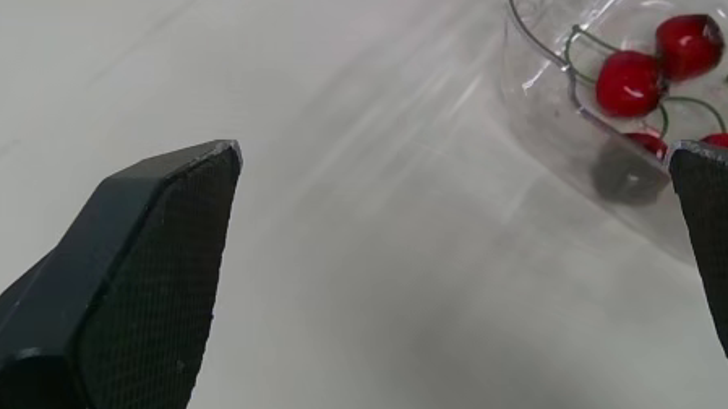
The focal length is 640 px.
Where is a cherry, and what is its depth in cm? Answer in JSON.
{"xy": [691, 41], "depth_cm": 27.9}
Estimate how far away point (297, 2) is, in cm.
33.2
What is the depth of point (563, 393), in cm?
22.2
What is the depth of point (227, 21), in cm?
32.6
